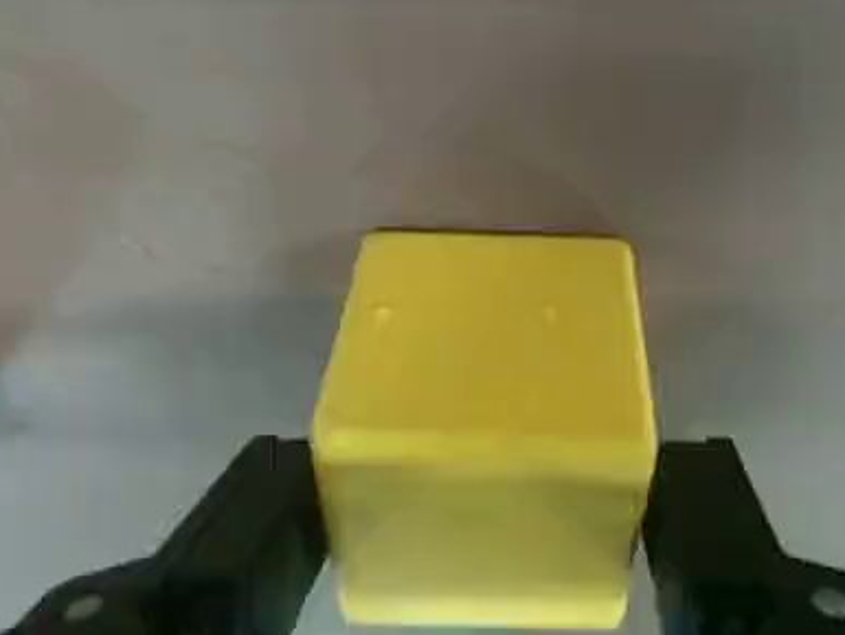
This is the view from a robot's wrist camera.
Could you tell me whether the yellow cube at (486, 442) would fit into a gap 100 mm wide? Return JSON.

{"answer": true}

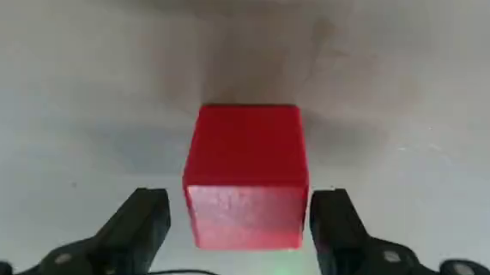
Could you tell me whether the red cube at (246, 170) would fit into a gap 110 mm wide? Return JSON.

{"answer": true}

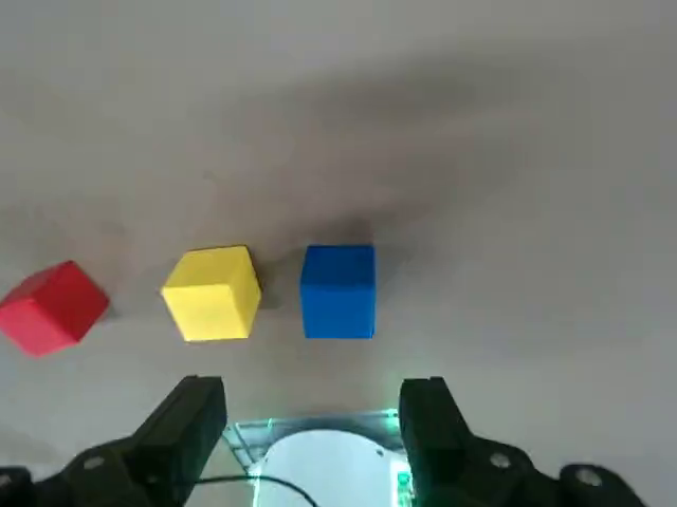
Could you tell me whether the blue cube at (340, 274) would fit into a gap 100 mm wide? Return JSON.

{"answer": true}

